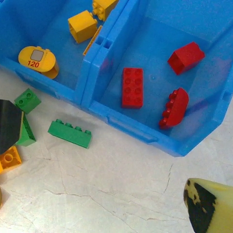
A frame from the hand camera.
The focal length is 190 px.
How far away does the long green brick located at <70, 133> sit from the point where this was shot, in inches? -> 11 in
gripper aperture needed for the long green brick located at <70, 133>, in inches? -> 1 in
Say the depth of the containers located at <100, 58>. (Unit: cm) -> 22 cm
